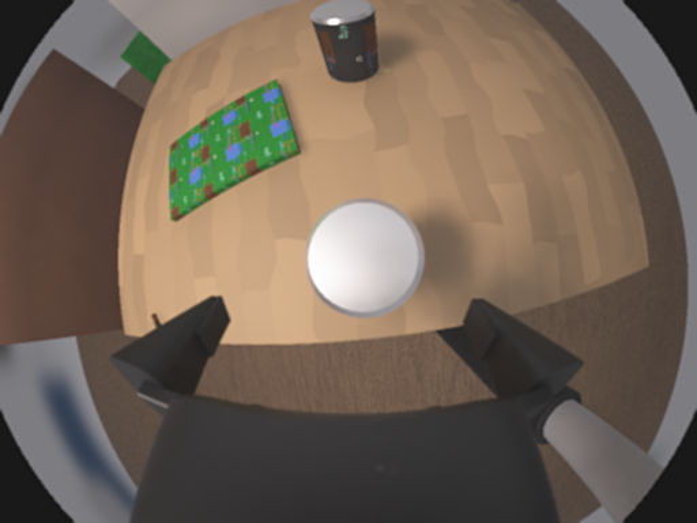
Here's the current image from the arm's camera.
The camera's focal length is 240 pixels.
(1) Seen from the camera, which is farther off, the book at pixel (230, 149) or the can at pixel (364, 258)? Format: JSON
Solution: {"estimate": "book"}
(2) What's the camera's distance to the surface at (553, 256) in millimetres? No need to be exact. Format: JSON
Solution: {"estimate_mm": 211}
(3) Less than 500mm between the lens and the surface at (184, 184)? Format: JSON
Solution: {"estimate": true}
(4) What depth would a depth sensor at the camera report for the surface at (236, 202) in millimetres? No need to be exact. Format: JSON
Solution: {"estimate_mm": 271}
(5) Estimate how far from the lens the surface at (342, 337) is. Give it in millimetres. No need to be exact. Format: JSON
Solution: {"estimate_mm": 242}
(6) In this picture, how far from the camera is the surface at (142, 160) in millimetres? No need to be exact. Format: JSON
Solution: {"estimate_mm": 319}
